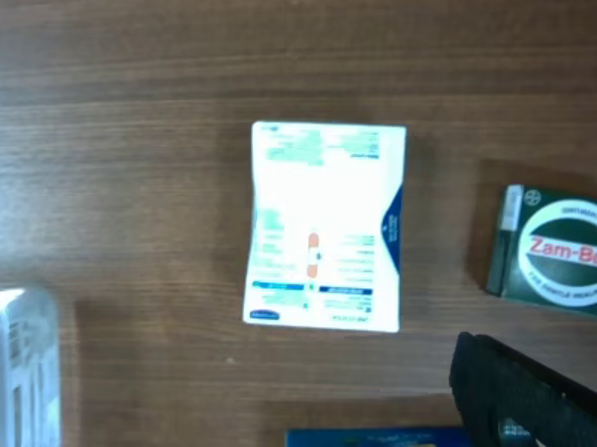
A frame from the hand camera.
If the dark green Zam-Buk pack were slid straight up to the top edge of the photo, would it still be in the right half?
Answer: yes
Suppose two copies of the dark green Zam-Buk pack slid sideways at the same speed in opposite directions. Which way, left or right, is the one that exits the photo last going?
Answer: left
